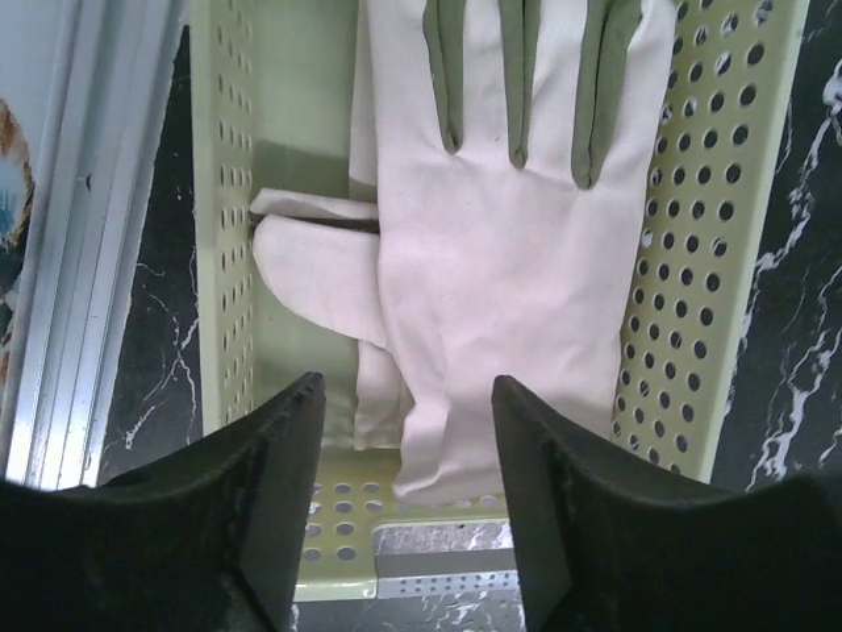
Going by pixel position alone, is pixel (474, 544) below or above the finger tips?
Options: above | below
below
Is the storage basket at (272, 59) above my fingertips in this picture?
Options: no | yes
yes
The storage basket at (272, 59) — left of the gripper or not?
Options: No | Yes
Yes
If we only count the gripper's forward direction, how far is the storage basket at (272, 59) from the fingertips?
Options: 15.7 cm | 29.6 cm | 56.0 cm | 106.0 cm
15.7 cm
